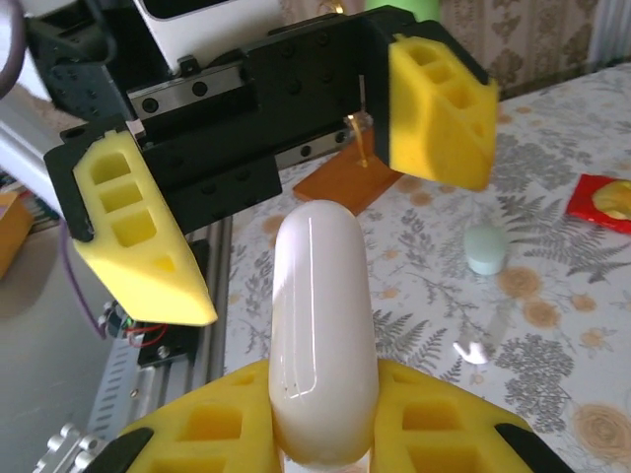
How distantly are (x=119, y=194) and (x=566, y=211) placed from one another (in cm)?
46.1

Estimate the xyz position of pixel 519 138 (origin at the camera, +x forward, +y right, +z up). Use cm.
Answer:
(56.1, 29.5, 14.4)

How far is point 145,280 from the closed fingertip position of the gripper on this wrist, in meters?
0.053

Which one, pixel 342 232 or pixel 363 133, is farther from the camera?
pixel 363 133

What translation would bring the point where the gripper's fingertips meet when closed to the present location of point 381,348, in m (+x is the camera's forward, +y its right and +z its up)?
(0.286, 0.061, -0.075)

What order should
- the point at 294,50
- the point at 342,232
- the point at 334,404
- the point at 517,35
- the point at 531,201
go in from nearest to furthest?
the point at 334,404 → the point at 342,232 → the point at 294,50 → the point at 531,201 → the point at 517,35

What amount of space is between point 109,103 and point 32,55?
45 millimetres

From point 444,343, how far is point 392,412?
0.323 meters

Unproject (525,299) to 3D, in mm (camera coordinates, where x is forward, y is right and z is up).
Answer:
(374, 202, -62)

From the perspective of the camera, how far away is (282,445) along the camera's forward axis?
0.224 ft

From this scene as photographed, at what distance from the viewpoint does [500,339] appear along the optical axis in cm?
35.3

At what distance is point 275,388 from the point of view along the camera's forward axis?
0.069 metres

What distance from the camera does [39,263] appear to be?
66.8 centimetres

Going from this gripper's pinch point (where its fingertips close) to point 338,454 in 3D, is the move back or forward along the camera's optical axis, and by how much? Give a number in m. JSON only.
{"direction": "back", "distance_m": 0.027}

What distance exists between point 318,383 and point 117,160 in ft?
0.313

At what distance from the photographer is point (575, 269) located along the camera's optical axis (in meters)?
0.383

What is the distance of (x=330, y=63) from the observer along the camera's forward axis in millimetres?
161

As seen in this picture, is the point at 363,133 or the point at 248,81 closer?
the point at 248,81

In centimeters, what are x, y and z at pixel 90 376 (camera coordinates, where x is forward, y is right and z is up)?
(45.3, -27.1, -16.7)

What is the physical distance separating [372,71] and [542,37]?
68.8 centimetres

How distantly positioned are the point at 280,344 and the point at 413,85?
4.14 inches

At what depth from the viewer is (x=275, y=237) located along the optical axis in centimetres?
54.8

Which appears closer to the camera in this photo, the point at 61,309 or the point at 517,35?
the point at 61,309

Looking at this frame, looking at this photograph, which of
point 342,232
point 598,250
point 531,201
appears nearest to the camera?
point 342,232

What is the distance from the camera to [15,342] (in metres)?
0.533

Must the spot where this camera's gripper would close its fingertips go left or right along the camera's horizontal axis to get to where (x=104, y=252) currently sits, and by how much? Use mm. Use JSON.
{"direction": "left", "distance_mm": 58}

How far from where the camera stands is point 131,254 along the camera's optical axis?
10.1 cm
